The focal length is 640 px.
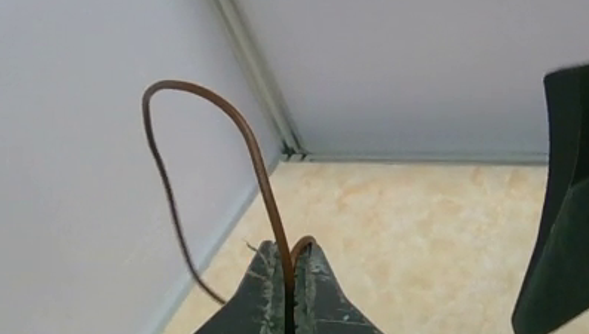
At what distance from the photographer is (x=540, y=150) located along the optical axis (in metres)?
0.88

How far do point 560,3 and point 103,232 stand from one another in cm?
61.9

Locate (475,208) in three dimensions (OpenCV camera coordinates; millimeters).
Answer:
(229, 53, 811)

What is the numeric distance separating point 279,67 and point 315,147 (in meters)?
0.16

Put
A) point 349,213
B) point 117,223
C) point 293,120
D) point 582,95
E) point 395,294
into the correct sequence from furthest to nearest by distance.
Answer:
point 293,120, point 349,213, point 117,223, point 395,294, point 582,95

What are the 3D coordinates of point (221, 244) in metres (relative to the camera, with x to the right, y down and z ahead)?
(-0.108, 0.115, 0.951)

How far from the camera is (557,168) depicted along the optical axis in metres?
0.28

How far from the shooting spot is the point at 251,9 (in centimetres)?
96.7

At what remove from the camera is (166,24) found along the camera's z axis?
890 mm

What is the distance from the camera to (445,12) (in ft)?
2.71

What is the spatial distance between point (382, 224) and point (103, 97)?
1.297 ft

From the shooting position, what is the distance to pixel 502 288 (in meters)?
0.70

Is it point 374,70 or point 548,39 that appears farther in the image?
point 374,70

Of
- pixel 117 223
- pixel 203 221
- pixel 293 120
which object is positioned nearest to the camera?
pixel 117 223

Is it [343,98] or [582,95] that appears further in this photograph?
[343,98]

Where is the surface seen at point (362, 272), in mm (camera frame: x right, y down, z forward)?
(84, 131, 797)

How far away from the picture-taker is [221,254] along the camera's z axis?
933 millimetres

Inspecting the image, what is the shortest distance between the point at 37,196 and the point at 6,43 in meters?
0.17

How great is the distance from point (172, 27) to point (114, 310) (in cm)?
39.4

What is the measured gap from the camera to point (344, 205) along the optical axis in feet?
2.99

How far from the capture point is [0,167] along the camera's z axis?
696mm

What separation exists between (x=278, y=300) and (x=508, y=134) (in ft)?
2.82

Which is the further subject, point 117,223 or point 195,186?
point 195,186
